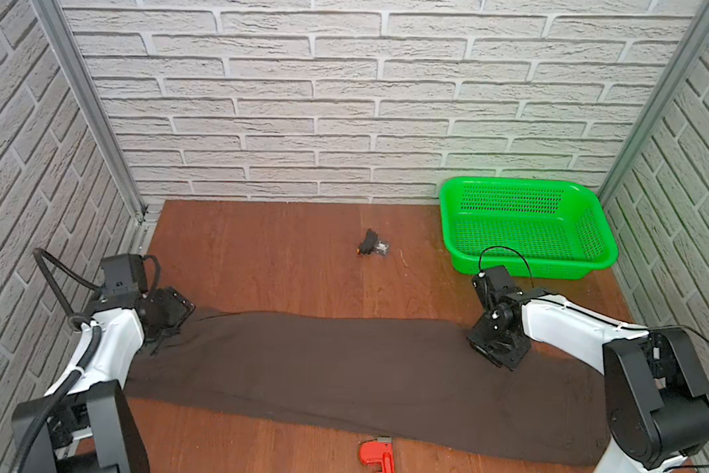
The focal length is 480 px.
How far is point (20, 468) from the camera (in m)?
0.395
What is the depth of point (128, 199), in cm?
123.0
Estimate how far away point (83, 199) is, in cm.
102.6
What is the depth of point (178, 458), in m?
0.851
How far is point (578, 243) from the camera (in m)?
1.173
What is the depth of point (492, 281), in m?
0.804
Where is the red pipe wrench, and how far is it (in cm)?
(377, 452), 84.2 cm
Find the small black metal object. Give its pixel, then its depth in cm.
(371, 244), 115.5 cm
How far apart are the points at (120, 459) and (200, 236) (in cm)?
78.6
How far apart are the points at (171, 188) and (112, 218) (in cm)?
15.9
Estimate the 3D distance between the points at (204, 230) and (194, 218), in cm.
5.9
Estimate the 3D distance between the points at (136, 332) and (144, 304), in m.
0.055
